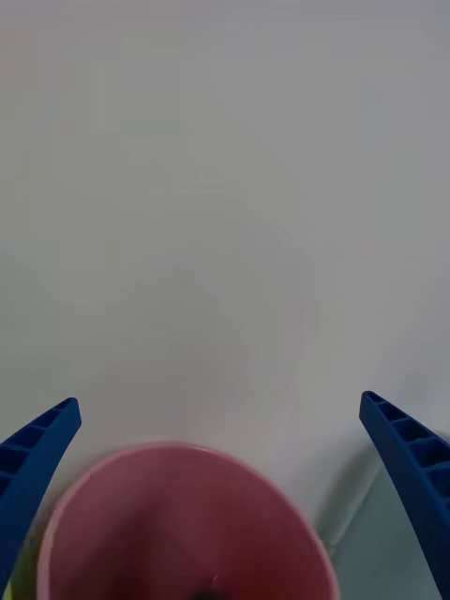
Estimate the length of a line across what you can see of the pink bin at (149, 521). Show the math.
Actual span ≈ 16.3 cm
Edges: (50, 521), (305, 521)
Span in pixels = 305 - 50 = 255 px
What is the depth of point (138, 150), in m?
0.184
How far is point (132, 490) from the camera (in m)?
0.264
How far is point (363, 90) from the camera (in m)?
0.230
